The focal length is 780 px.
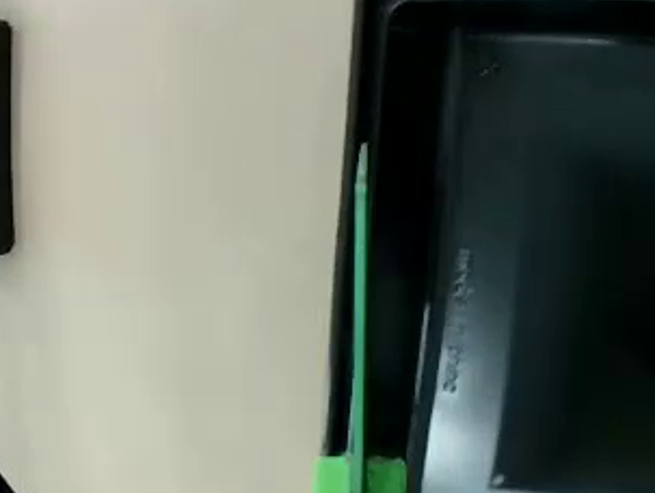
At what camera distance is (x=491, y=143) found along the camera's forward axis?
0.214 metres

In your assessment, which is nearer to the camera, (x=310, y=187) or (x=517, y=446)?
(x=517, y=446)

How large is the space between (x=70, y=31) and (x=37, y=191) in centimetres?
11.3

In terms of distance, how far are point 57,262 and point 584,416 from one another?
0.365 m

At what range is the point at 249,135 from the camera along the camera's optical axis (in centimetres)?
30.2

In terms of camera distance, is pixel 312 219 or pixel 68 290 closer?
pixel 312 219

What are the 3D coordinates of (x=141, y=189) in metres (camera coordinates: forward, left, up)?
(0.374, 0.091, 0.029)

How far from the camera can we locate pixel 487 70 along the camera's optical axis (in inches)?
8.34

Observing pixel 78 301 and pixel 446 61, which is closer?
pixel 446 61

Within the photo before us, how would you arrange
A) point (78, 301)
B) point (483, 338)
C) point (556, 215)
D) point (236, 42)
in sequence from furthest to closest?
point (78, 301) > point (236, 42) > point (483, 338) > point (556, 215)

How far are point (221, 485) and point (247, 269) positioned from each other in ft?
0.357

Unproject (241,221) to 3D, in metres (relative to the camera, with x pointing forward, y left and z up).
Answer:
(0.312, 0.035, 0.010)

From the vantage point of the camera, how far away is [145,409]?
0.394m

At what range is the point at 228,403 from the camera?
33.2cm

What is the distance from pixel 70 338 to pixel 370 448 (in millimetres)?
287

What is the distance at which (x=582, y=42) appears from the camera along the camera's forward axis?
18.9 centimetres

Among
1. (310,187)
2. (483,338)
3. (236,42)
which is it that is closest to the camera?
(483,338)

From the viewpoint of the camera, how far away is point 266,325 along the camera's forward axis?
0.305 metres

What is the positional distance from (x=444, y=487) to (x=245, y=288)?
120 millimetres

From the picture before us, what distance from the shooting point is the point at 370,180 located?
0.696 ft

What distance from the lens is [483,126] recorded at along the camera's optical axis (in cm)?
21.5

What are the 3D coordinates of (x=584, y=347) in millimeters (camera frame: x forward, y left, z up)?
(197, -68, -26)

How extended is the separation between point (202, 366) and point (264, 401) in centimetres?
4.7
